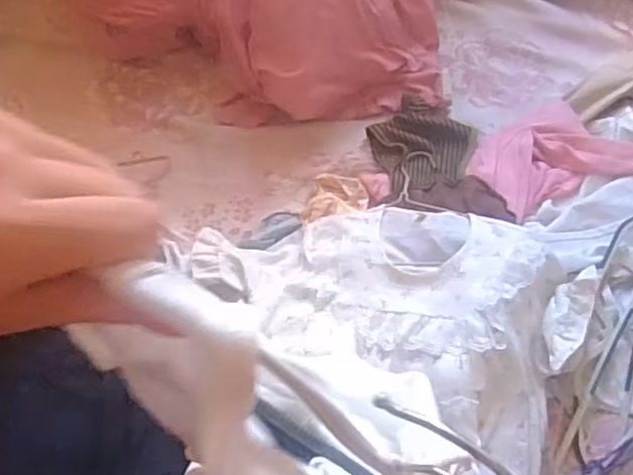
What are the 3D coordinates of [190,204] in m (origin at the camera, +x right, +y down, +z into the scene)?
(-0.214, -0.060, 1.182)

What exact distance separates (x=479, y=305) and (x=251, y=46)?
56.9cm

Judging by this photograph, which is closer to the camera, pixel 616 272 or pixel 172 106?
pixel 616 272

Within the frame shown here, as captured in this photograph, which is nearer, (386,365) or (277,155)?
(386,365)

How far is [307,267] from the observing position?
1.029 meters

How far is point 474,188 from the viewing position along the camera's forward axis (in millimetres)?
995

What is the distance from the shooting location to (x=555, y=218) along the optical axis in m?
1.012

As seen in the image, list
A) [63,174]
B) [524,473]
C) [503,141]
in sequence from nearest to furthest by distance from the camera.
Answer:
1. [63,174]
2. [524,473]
3. [503,141]

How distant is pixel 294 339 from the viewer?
3.130 feet

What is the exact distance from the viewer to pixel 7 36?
4.436ft

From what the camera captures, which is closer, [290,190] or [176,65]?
[290,190]

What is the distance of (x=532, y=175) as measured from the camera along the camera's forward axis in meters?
1.017

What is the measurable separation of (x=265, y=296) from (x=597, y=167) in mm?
575

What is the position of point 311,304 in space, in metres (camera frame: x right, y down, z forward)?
(-0.003, 0.101, 0.997)

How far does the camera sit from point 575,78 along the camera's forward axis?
43.48 inches

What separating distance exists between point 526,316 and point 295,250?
0.385m

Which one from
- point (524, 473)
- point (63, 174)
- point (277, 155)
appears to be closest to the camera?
point (63, 174)

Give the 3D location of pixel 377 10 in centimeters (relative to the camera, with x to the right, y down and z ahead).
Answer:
(10.8, -39.2, 109.0)

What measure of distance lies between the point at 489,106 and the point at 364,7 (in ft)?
0.941

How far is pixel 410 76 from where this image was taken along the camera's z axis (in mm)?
1129

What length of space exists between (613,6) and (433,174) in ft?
1.711

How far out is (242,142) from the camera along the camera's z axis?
1178 mm

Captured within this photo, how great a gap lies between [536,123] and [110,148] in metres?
0.766
